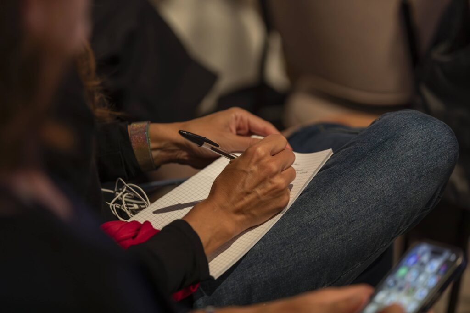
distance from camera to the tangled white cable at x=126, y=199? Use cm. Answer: 87.9 cm.
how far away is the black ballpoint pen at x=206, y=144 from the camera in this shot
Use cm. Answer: 87.9 cm.
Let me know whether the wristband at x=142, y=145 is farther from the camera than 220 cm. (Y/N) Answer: N.
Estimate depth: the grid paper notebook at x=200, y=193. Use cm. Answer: 87.1 cm.
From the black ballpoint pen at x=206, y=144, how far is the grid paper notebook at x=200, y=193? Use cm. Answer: 5.4 cm.
